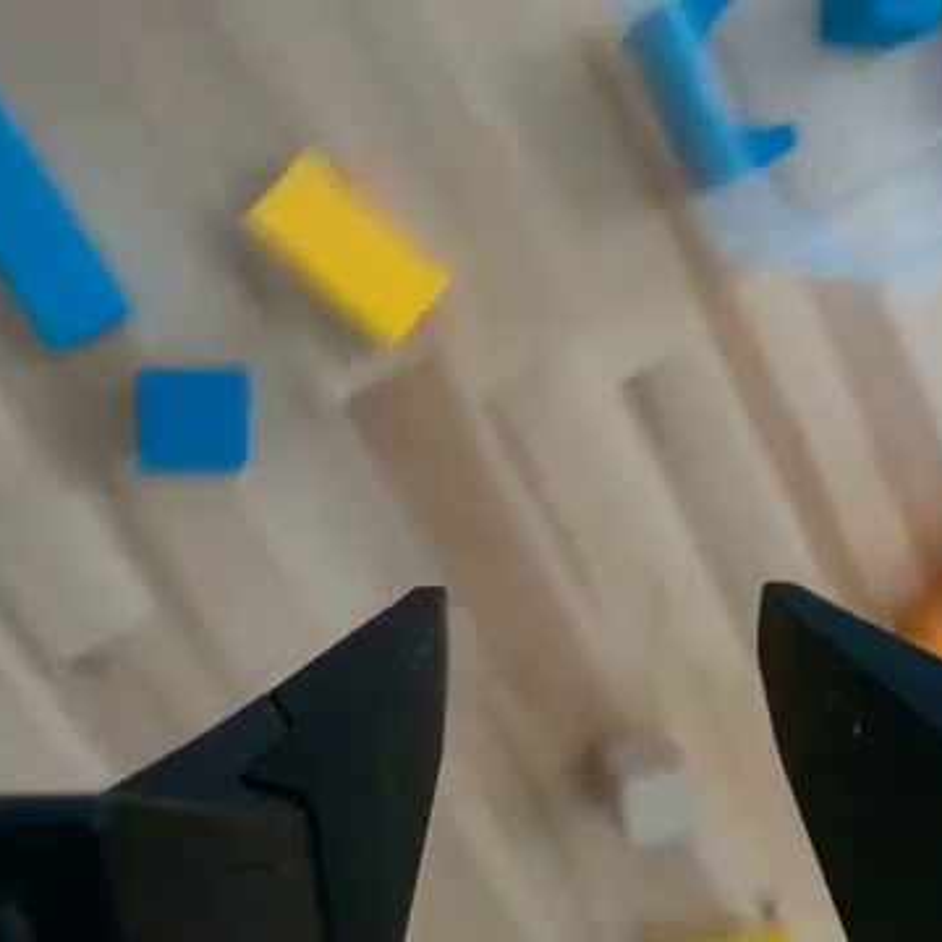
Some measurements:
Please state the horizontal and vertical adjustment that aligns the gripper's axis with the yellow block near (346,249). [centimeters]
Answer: 7 cm to the left / 3 cm up
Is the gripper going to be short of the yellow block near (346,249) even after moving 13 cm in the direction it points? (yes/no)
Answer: yes
